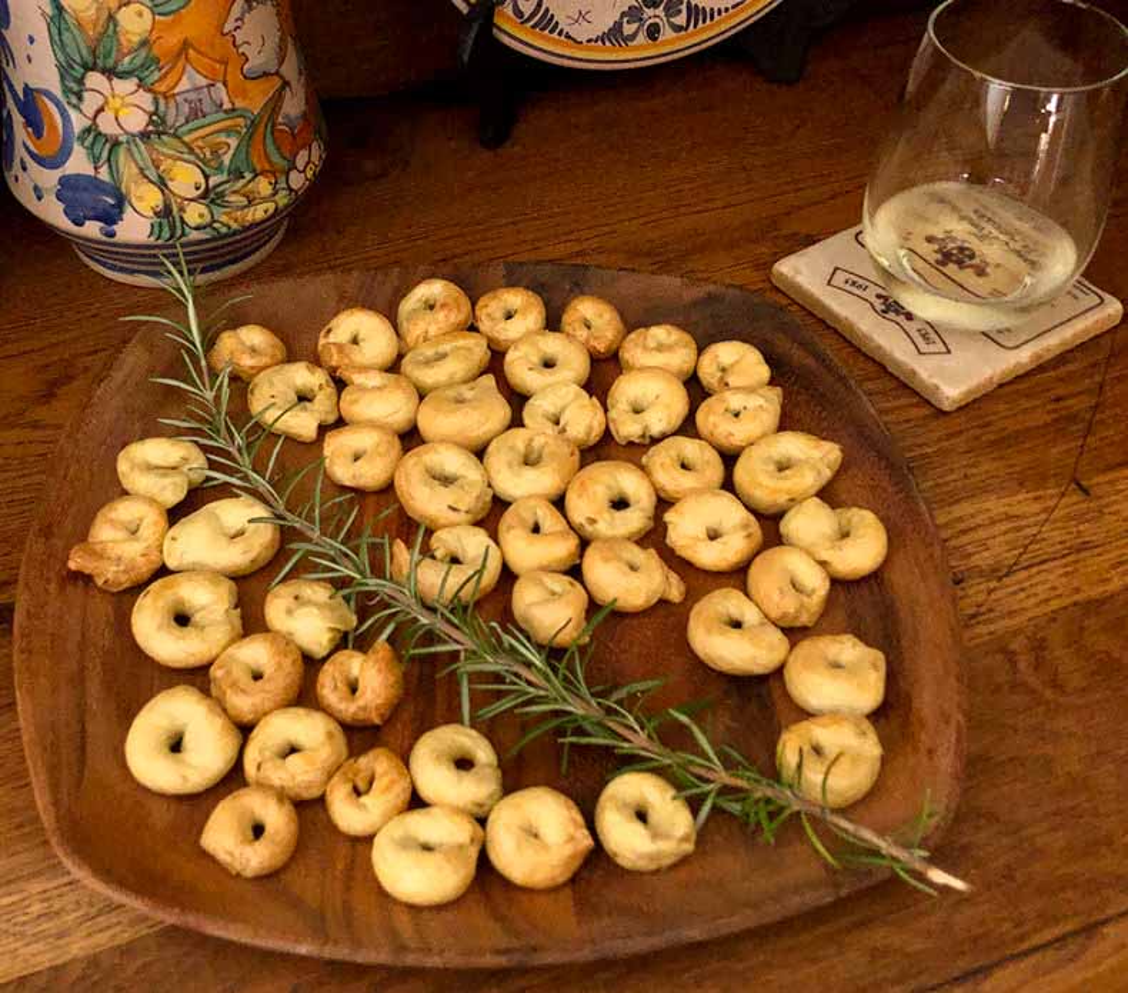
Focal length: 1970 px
The actual length of the rosemary sprig is close to 338 mm.
The longest side of the taralli ring cracker @ (223, 537) is approximately 41 mm.
To fit around the golden brown taralli @ (122, 543), the fingers should spread 35 mm.
